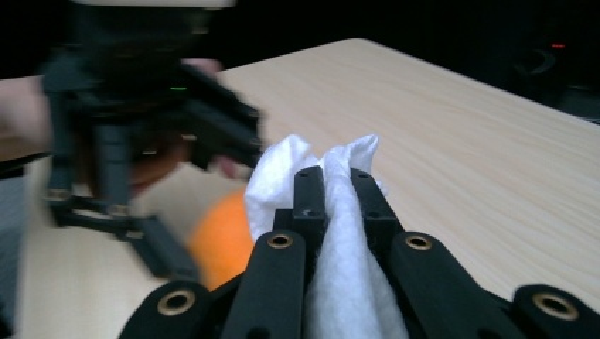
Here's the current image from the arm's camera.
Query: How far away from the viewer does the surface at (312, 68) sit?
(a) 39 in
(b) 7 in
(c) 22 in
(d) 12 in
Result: c
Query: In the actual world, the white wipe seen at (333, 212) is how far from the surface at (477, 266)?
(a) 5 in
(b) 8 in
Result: b
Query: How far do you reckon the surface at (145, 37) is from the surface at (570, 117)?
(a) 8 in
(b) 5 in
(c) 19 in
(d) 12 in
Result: c
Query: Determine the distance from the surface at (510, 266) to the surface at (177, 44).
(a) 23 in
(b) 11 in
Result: b
